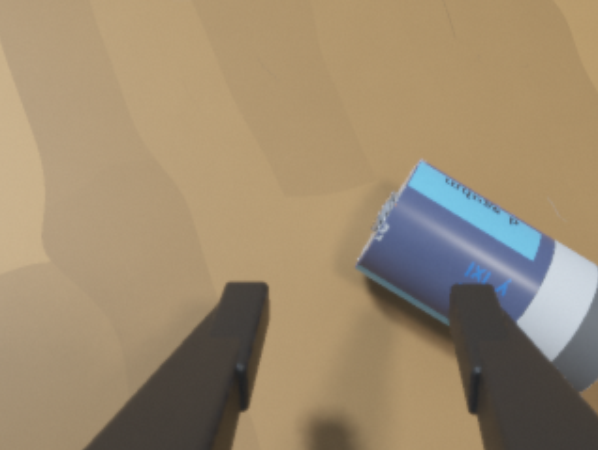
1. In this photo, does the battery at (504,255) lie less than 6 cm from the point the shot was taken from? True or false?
False
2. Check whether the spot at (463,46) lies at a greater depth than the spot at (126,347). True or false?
True
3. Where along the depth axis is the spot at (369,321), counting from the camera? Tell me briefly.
Close to 15 cm.
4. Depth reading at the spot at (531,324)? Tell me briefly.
About 13 cm.
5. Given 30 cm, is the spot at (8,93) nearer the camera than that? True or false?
True
